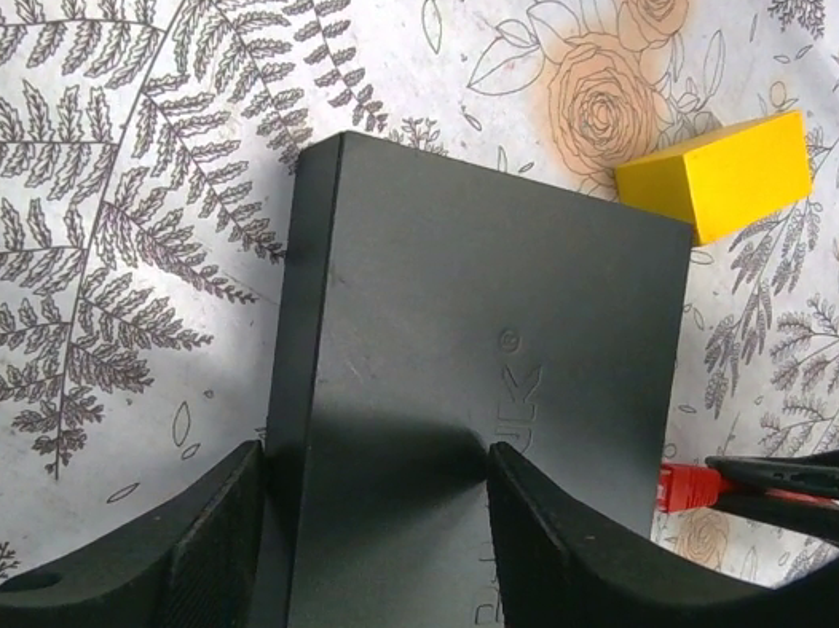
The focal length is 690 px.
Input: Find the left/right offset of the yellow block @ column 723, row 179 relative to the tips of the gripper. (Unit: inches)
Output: 3.5 in right
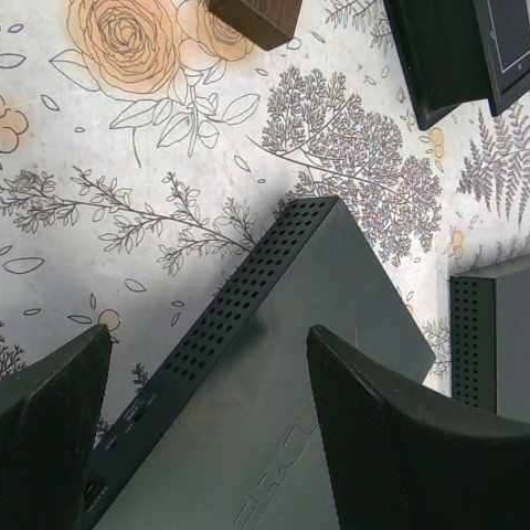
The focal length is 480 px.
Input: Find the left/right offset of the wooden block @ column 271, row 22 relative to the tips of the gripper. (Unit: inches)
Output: 0.8 in right
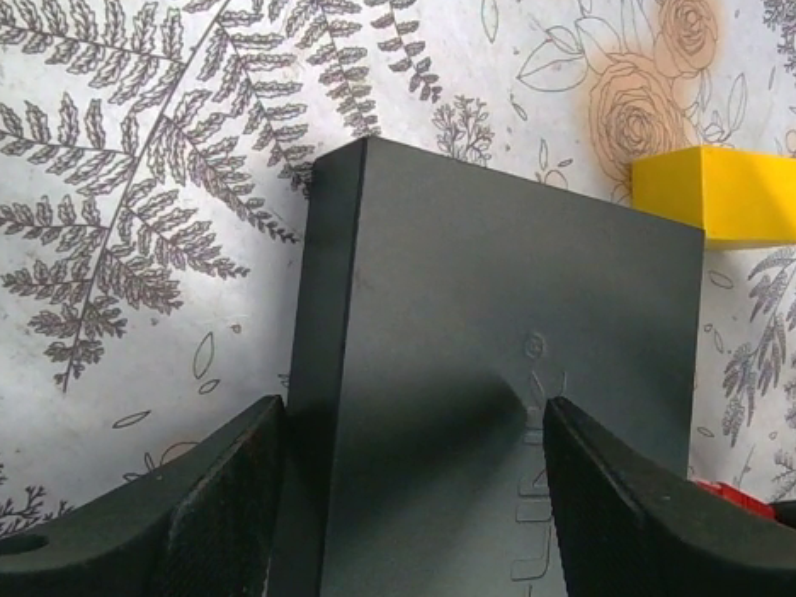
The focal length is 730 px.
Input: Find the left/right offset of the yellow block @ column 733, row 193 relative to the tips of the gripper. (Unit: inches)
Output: 3.3 in right
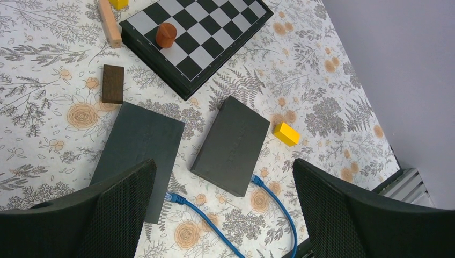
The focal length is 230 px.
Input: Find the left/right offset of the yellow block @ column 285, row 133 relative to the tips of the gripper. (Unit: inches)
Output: 4.6 in right
